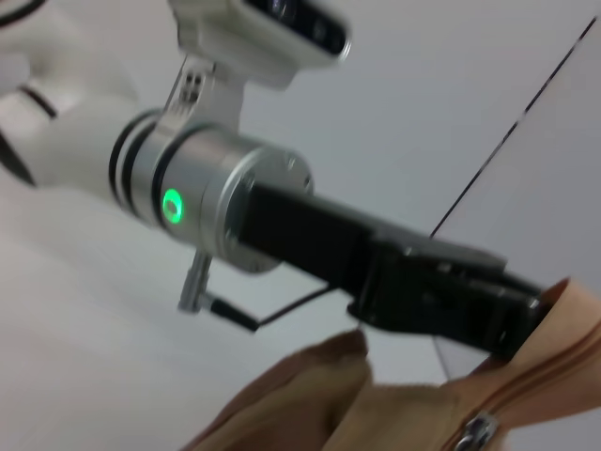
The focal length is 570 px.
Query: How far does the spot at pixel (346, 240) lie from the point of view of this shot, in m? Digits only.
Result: 0.20
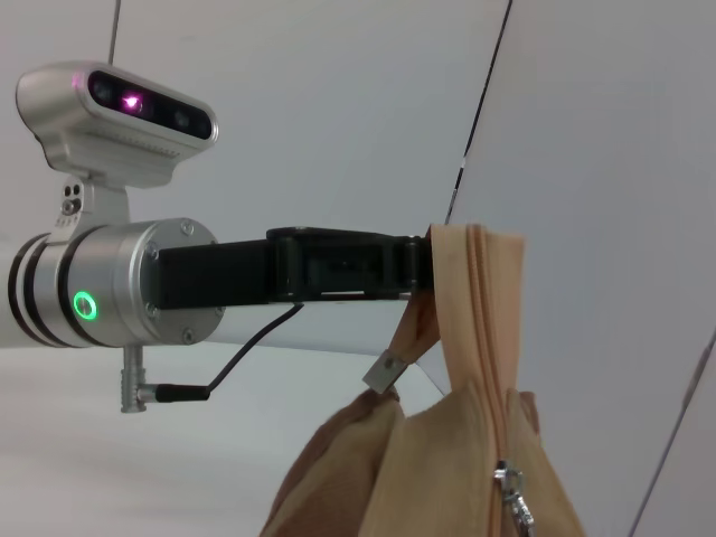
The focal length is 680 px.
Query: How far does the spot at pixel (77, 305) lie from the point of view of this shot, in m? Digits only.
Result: 0.29
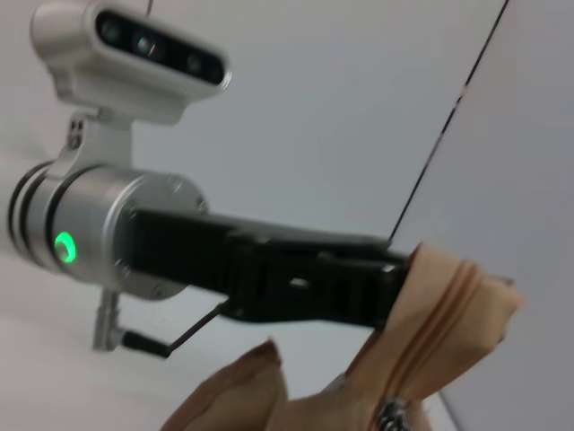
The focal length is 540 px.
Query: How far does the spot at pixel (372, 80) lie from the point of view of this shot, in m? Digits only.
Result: 0.69
